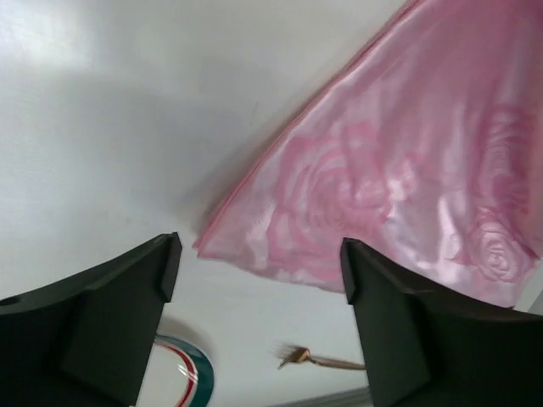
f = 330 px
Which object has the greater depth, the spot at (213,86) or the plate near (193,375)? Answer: The plate near (193,375)
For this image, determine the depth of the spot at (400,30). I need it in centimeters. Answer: 28.1 cm
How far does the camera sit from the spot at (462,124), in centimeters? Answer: 36.0 cm
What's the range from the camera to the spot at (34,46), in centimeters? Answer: 19.4 cm
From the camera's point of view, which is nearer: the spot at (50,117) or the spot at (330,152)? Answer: The spot at (50,117)
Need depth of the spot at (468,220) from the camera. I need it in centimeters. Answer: 43.2 cm
